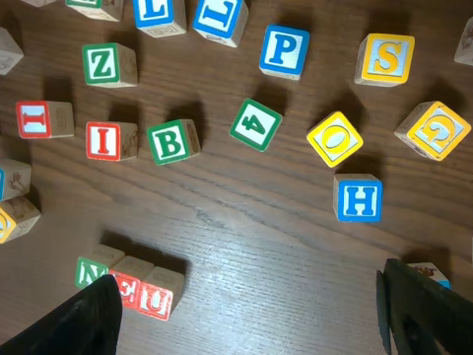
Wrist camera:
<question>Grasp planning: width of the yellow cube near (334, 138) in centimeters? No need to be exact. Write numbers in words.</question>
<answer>Three centimetres.</answer>
